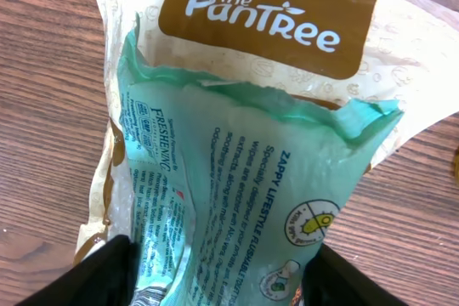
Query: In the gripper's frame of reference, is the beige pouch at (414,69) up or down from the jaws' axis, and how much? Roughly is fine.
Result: The gripper's vertical error to the beige pouch at (414,69), expressed in its own frame, is 2 in up.
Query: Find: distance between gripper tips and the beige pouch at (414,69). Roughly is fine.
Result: The fingertips are 4 in from the beige pouch at (414,69).
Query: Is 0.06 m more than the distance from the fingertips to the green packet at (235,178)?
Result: yes
